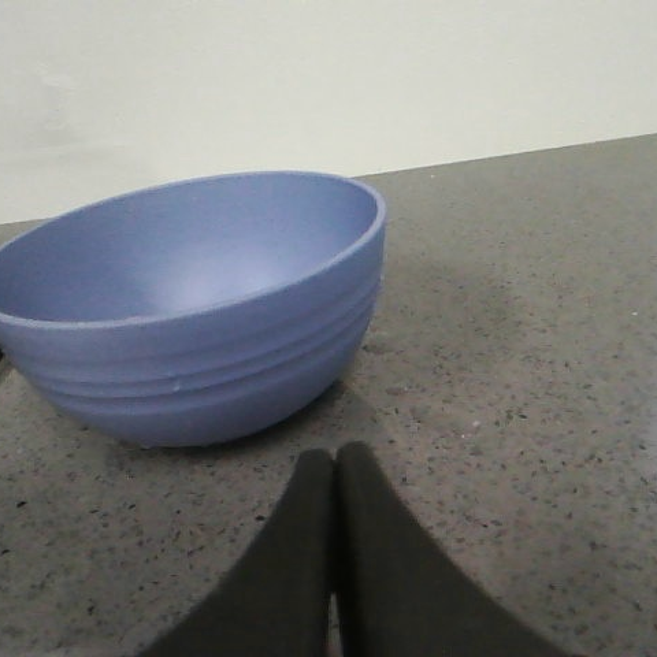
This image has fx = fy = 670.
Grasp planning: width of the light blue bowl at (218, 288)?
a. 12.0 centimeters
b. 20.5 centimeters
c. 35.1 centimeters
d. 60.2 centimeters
a. 12.0 centimeters
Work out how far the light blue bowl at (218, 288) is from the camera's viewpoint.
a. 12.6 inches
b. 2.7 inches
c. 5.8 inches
a. 12.6 inches
